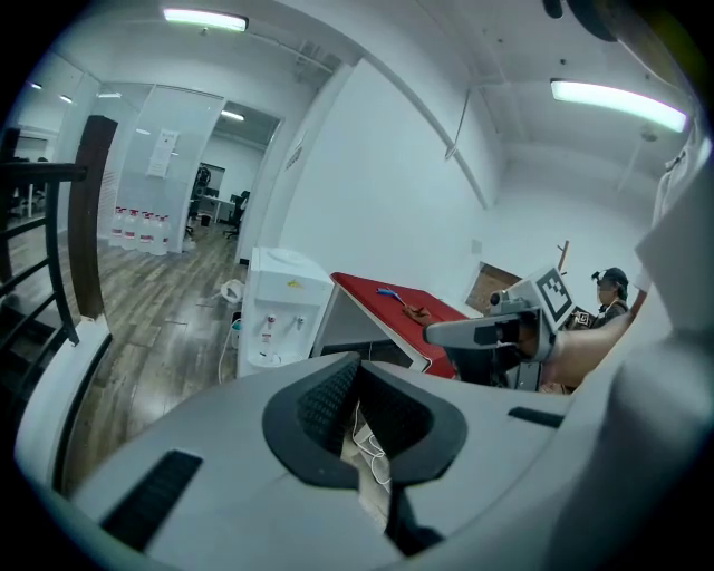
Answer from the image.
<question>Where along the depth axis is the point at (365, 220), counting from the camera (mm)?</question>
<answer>~1051 mm</answer>
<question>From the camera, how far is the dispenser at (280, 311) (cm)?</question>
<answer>~55.7 cm</answer>
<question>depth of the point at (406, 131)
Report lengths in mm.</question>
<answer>~912 mm</answer>
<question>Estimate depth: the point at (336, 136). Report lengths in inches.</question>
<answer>~29.5 in</answer>
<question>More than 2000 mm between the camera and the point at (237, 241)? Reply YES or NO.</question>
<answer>YES</answer>
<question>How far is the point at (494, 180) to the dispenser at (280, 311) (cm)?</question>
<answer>~279.1 cm</answer>
